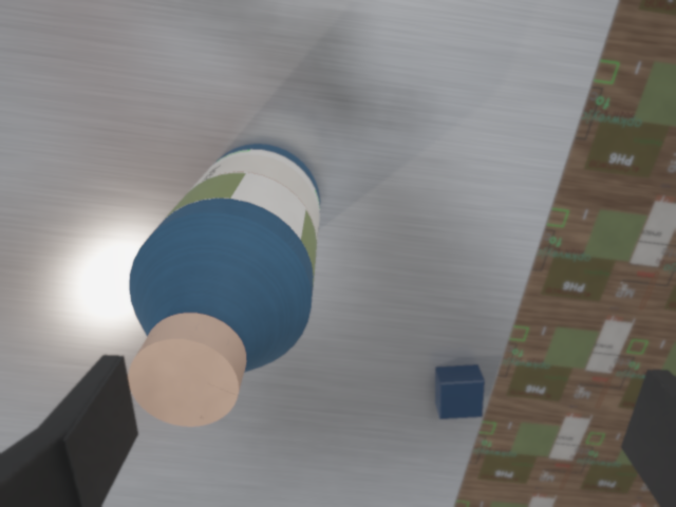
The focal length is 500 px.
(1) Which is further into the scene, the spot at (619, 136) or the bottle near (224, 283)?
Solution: The more distant is the spot at (619, 136).
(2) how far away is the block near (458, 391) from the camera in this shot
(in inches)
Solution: The depth is 12.3 inches.
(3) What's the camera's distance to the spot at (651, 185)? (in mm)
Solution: Roughly 1087 millimeters.
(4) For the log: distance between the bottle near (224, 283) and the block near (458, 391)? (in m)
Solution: I'd say 0.209 meters.
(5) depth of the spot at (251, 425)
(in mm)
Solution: It's about 346 millimeters away.
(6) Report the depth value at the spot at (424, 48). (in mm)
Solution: Looks like 245 millimeters.
